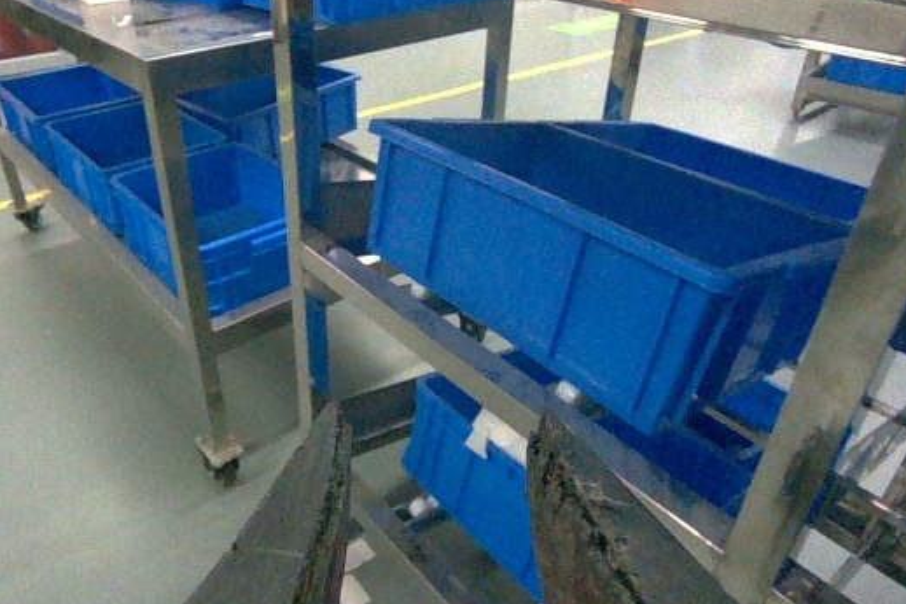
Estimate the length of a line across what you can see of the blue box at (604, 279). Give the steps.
True span ~ 44.6 cm
Opposite edges: (375, 198), (748, 330)
Span in the image = sqrt((748 - 375)**2 + (330 - 198)**2) = 396 px
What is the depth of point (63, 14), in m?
1.315
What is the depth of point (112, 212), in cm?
159.4
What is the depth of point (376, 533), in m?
1.056
